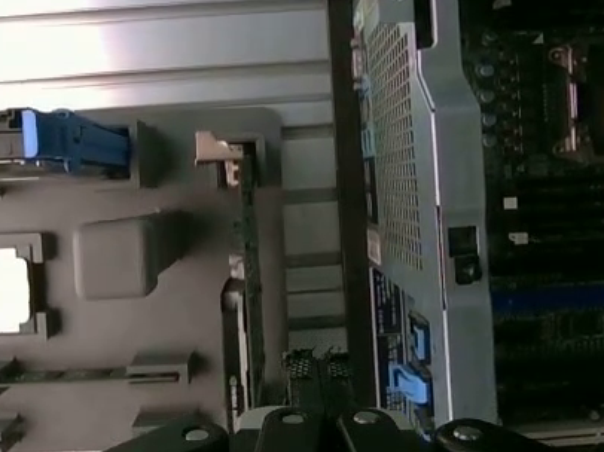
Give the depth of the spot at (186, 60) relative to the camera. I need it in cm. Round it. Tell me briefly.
The camera is separated from the spot at (186, 60) by 36cm.

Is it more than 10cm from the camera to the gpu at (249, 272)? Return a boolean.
True

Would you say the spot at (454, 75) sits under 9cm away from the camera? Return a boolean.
False

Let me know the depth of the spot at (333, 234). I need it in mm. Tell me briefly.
The spot at (333, 234) appears at a camera distance of 368mm.

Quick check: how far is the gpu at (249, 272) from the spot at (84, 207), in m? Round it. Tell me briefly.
Going straight from the gpu at (249, 272) to the spot at (84, 207) covers 0.13m.

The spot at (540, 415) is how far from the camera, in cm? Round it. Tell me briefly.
Relative to the camera, the spot at (540, 415) sits at a depth of 36cm.

